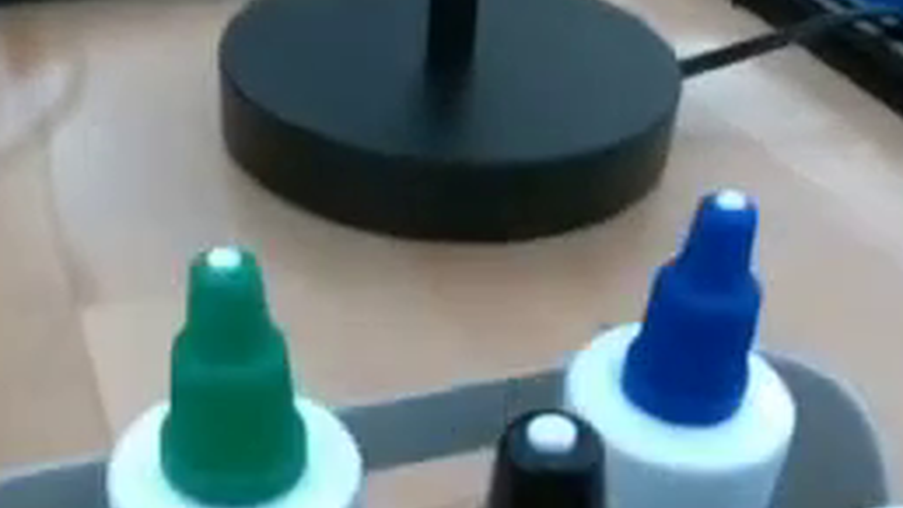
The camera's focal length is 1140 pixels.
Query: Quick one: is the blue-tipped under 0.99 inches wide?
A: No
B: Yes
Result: B
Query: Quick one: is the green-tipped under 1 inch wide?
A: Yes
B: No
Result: A
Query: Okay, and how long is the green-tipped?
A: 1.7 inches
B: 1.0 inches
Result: B
